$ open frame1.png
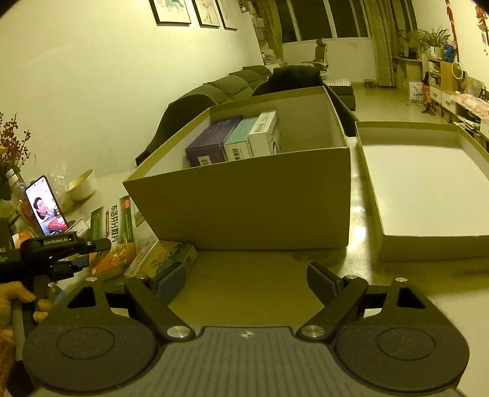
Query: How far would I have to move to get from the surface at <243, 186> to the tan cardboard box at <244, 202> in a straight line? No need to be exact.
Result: 2 cm
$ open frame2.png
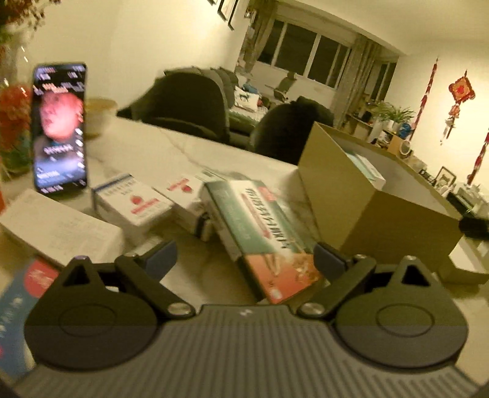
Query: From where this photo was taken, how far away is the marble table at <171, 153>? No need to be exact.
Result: 41 cm
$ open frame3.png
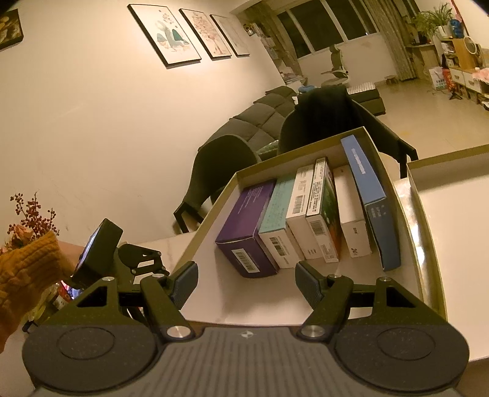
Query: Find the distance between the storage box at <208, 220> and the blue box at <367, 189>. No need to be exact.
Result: 22 cm
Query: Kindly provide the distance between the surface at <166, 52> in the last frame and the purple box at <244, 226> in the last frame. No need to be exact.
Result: 165 cm
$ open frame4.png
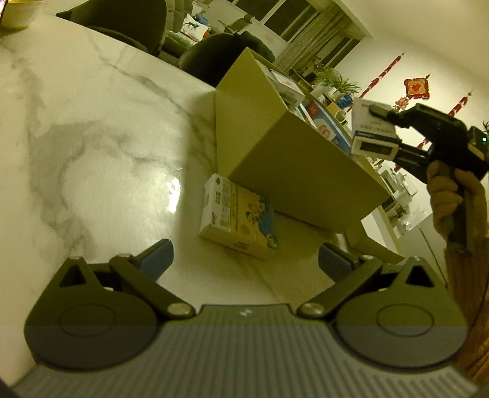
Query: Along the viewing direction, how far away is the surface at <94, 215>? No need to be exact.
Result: 13 cm
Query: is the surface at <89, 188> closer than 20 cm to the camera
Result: yes
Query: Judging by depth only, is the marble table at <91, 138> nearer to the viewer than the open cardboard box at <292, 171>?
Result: yes
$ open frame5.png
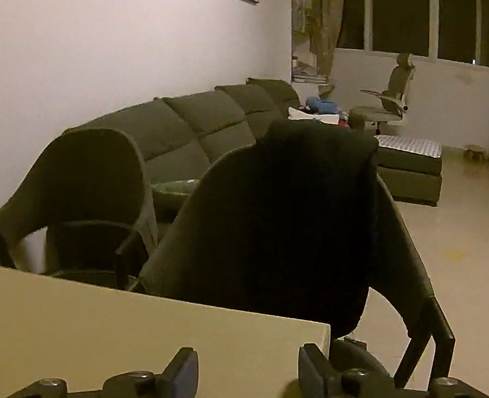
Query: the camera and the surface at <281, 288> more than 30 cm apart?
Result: yes
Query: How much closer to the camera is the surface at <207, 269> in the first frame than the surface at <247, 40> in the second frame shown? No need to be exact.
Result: 336 cm
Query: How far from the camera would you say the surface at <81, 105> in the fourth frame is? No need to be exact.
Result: 18 cm
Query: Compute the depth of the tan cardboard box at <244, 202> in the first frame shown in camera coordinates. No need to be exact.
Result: 23 cm
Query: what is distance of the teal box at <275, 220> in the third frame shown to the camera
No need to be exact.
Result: 30 cm
